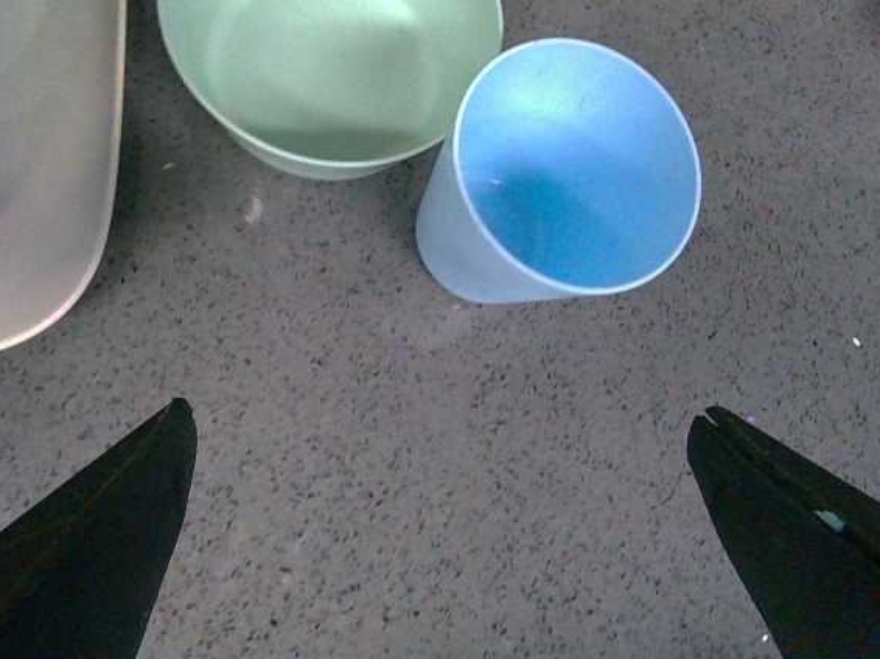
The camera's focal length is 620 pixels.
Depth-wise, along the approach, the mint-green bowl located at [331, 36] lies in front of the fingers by 0.199 meters.
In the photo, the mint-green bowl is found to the left of the gripper.
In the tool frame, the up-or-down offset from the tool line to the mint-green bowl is 0.034 meters up.
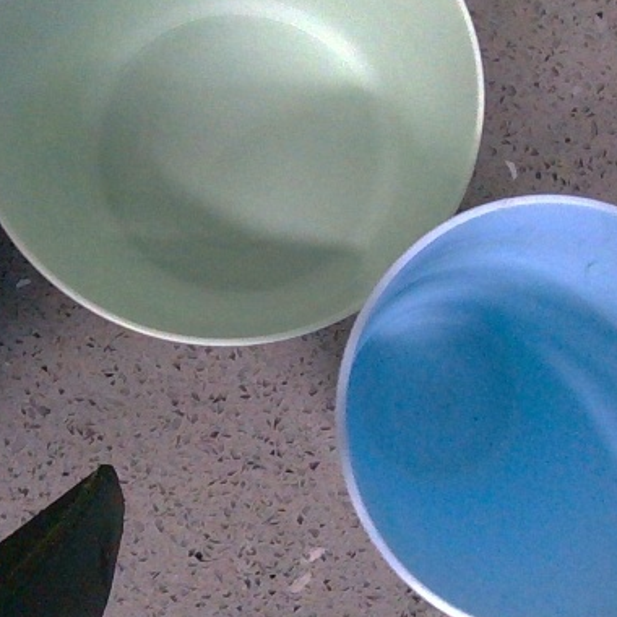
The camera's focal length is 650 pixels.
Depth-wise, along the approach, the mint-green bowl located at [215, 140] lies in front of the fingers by 0.118 meters.
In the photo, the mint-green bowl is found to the left of the gripper.
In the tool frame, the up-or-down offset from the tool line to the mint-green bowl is 0.029 meters up.
